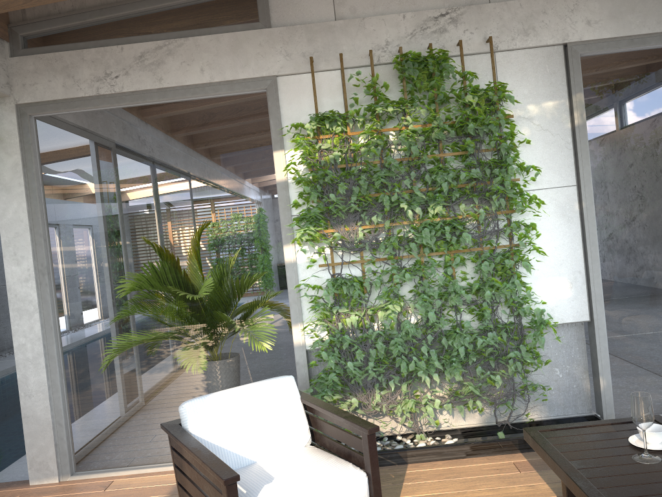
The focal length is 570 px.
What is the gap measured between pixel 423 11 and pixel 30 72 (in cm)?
273

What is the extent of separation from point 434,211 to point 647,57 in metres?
1.84

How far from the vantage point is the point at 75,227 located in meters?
4.03

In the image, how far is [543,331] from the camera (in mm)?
4044

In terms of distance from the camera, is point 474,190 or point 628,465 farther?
point 474,190

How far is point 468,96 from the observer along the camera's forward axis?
12.2 ft

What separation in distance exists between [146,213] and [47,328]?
1059 millimetres

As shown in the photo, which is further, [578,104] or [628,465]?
[578,104]

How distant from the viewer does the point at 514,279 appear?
3.82 m

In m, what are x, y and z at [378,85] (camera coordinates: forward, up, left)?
(3.96, 1.12, -0.33)

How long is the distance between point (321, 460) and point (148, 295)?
186 cm

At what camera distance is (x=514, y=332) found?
385 centimetres

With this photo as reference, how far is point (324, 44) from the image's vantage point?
12.9 ft

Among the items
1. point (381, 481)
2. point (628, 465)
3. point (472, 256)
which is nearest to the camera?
point (628, 465)

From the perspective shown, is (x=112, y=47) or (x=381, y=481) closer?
(x=381, y=481)

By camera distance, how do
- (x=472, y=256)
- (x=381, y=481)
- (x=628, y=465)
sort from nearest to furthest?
(x=628, y=465), (x=381, y=481), (x=472, y=256)

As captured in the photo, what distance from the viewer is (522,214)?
3.96 m

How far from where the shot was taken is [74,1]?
3.99m

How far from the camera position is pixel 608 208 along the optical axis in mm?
3970

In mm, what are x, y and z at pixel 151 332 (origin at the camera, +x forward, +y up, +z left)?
(4042, -595, 1265)

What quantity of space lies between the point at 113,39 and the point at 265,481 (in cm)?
308

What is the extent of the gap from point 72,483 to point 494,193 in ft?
11.5

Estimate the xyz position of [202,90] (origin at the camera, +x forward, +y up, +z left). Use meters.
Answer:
(3.96, 1.09, 0.89)
